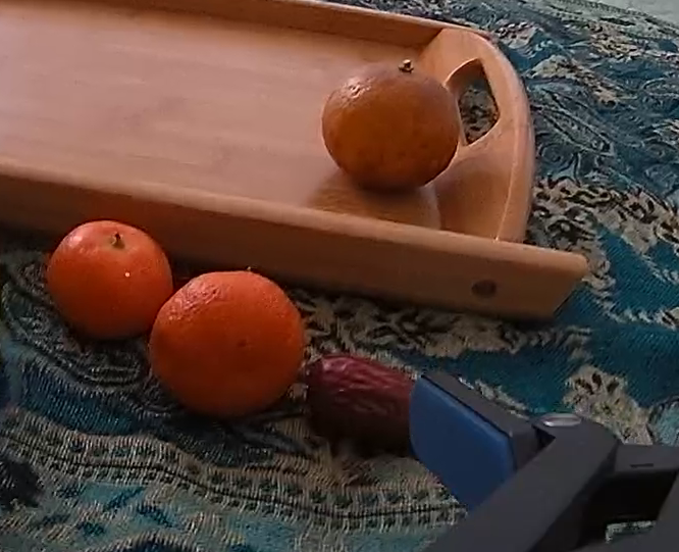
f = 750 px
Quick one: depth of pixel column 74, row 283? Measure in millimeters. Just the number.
201
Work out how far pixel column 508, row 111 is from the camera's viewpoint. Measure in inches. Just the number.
11.8
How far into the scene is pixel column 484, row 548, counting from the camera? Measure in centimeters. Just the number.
6.9
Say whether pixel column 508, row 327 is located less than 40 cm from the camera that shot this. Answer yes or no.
Yes
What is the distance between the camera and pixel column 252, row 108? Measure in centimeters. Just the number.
33.5
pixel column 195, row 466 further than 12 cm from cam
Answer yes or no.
Yes
